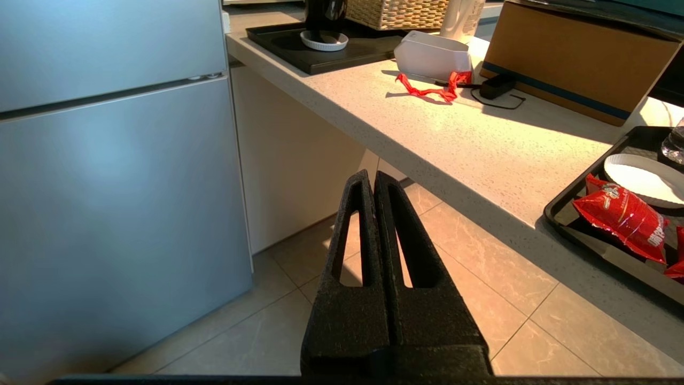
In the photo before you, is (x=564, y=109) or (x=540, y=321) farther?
(x=540, y=321)

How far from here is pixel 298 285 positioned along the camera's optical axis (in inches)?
48.28

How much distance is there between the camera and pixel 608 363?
111.5 centimetres

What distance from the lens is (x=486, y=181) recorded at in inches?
16.88

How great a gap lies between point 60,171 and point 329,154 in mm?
736

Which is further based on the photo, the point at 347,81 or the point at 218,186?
the point at 218,186

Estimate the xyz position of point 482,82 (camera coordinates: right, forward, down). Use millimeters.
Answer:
(248, 618, -200)

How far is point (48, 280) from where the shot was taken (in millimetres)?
693

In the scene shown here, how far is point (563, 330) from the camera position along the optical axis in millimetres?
1190

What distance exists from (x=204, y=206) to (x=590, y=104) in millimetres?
844

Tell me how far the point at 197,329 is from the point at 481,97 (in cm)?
102.8

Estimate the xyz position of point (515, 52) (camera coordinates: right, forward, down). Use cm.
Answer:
(32.1, 64.2, -26.5)

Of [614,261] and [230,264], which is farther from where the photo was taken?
[230,264]

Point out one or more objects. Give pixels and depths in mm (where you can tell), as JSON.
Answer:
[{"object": "counter", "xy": [470, 161], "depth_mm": 459}, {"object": "black tray", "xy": [592, 234]}, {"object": "red packet", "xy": [623, 215], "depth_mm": 327}]

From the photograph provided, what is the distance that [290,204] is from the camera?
1.186m

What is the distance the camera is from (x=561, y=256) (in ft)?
1.155

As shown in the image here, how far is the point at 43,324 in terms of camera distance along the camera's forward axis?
0.741 metres

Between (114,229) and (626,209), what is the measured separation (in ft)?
2.844
